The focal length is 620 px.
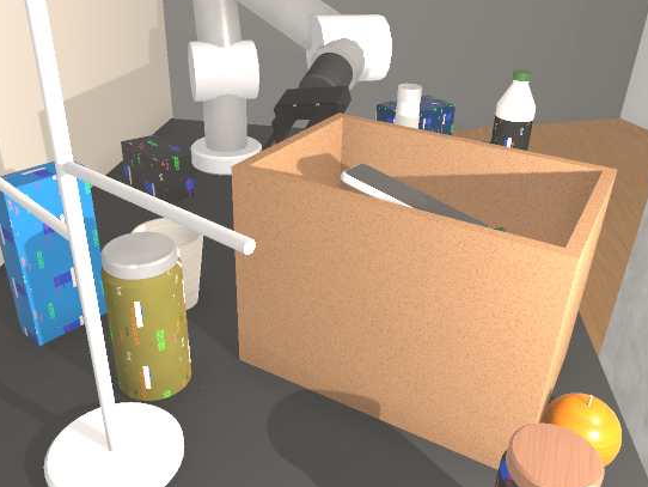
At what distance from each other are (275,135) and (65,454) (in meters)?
0.442

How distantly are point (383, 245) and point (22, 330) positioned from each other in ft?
1.421

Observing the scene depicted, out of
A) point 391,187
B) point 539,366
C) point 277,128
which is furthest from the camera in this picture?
point 277,128

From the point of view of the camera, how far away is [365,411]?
1.946 feet

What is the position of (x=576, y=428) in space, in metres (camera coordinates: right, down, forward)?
(0.211, 0.155, 0.513)

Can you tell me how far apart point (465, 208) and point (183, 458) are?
375 mm

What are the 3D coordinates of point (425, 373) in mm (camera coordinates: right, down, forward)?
(88, 114, 537)

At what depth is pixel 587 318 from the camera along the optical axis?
2.318 meters

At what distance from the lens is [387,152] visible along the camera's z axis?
26.83 inches

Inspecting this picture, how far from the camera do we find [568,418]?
0.520m

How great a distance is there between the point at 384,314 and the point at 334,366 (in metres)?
0.091

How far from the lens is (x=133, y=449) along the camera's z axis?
20.86 inches

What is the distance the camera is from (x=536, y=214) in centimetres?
62.4

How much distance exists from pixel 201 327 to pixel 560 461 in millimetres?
434

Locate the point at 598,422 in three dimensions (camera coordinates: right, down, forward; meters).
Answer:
(0.229, 0.150, 0.513)

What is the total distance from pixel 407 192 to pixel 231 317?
0.267m

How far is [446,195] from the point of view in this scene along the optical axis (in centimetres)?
66.7

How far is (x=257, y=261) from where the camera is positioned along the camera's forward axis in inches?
23.01

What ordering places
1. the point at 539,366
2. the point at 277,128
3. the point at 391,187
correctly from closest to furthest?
the point at 539,366 → the point at 391,187 → the point at 277,128

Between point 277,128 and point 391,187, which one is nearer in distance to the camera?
point 391,187

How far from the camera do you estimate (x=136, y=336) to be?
556mm

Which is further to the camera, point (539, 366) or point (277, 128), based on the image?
point (277, 128)
